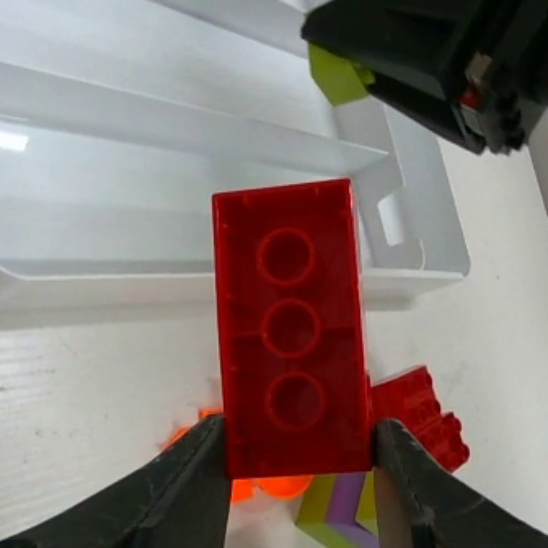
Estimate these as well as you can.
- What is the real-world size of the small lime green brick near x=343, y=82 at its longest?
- 2.8cm
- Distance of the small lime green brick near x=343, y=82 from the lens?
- 29.0cm
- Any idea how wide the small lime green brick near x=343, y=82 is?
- 1.9cm
